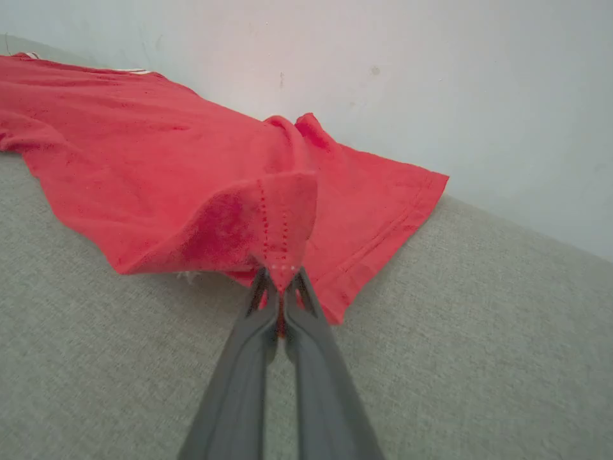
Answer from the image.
Input: Where along the depth axis is the spot at (435, 225), counting from the camera? Report lengths in millimeters. Roughly is fine. Tell me briefly.
Output: Looks like 262 mm.
Input: Quick check: how far is the pale wall at pixel (451, 95) from the spot at (152, 430)? Report lengths in millimeters. Roughly is fine. Tell me briefly.
Output: roughly 417 mm
Input: The pale wall at pixel (451, 95) — depth? Report lengths in millimeters. Roughly is fine. Tell me briefly.
Output: About 379 mm.
Input: Is it the case that the spot at (355, 47) lies farther from the camera than the spot at (399, 311)?
Output: yes
Input: Which lies at the greater depth: the spot at (552, 250) or the spot at (582, 61)? Tell me briefly.
Output: The spot at (582, 61) is deeper.
Input: Range to the spot at (464, 395)? Report lengths in millimeters. Roughly is fine. Tell me briefly.
Output: It's 151 mm away.
Input: Work out how far the spot at (152, 430) is from the camera's viewpoint. Report lengths in millimeters. Roughly is fine. Tell me briefly.
Output: Around 115 mm.
Input: Give me the direct distance from the spot at (552, 250) to the spot at (435, 225). Report lengths in millimeters. Roughly is fine. Tell me briefly.
Output: It comes to 96 mm.
